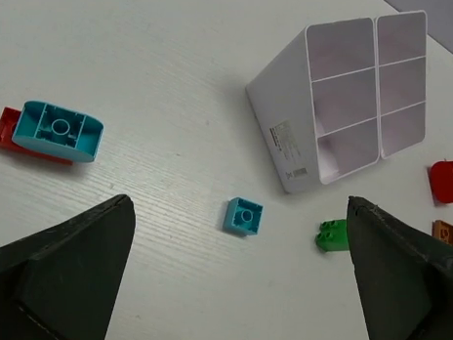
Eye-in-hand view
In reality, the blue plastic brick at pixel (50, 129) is 41 millimetres wide.
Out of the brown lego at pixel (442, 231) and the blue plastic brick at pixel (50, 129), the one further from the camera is the brown lego.
